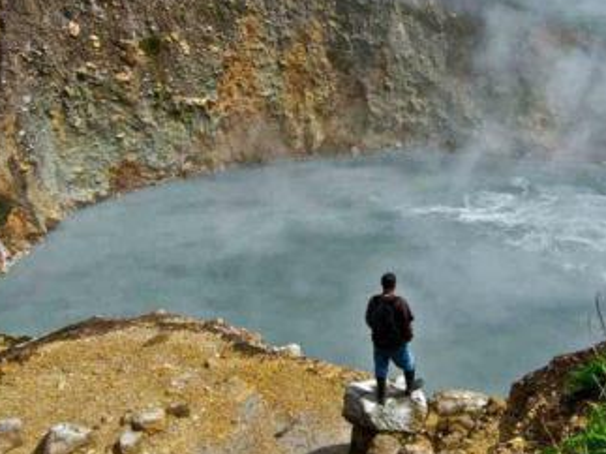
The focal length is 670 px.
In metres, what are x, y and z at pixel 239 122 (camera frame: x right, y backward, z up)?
(-2.54, -27.67, 4.35)

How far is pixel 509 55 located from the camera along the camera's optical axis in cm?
3620

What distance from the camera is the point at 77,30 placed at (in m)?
23.5

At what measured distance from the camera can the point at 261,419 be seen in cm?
906

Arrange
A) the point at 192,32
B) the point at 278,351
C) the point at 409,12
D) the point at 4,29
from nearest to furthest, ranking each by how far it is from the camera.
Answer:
the point at 278,351
the point at 4,29
the point at 192,32
the point at 409,12

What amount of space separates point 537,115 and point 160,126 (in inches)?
842

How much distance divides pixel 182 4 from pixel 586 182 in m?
20.4

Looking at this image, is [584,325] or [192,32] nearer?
[584,325]

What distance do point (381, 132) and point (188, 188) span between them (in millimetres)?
11497

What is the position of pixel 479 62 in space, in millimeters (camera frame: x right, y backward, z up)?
(9872, -35508, 9177)

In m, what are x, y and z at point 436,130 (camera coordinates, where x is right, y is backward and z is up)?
(6.93, -33.52, 5.02)

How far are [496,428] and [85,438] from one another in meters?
4.73

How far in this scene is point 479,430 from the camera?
23.9 feet

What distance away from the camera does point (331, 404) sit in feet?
30.4

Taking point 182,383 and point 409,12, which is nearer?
point 182,383

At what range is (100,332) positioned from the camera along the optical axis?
11.7m

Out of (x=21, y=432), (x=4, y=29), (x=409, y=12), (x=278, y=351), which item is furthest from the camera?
(x=409, y=12)

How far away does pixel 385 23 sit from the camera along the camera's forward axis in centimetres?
3304

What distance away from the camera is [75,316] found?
15.7 metres

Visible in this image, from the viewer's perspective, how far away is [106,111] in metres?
23.5

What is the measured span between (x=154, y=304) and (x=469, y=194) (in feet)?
50.7

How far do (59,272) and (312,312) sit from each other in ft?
21.4

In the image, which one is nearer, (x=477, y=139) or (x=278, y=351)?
(x=278, y=351)
